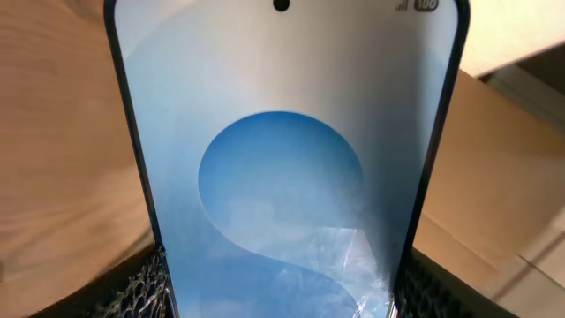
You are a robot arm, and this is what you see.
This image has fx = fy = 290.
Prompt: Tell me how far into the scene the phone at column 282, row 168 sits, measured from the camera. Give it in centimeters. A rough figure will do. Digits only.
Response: 7

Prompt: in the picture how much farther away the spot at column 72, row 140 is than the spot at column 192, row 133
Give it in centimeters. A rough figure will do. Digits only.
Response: 14

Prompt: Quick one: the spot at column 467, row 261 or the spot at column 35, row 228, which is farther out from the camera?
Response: spot at column 467, row 261

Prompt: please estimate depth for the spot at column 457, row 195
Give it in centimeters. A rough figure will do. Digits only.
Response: 86

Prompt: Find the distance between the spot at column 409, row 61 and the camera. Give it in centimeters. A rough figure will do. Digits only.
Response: 6

